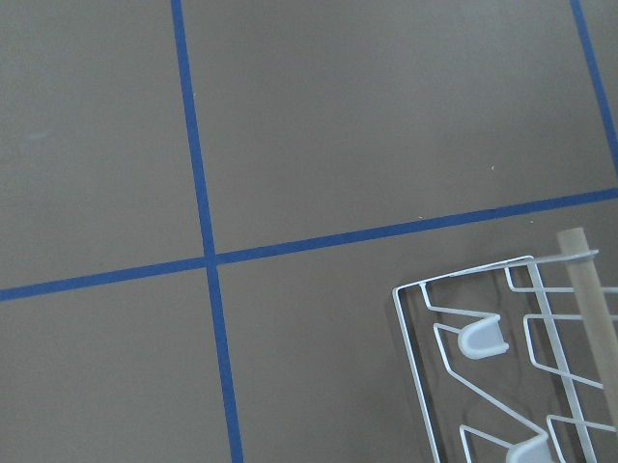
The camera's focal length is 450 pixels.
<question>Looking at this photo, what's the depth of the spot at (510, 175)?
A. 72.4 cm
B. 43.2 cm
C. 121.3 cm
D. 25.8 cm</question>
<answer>B</answer>
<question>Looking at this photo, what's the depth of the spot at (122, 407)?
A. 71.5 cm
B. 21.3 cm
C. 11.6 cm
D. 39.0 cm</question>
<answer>D</answer>
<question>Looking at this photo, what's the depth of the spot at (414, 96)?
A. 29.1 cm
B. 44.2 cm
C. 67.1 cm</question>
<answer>B</answer>
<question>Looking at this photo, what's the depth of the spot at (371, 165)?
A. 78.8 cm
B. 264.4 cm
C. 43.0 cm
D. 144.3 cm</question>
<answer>C</answer>
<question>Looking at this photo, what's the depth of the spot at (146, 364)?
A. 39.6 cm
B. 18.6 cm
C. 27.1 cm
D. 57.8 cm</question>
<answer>A</answer>
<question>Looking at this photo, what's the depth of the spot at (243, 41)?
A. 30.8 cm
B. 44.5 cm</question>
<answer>B</answer>
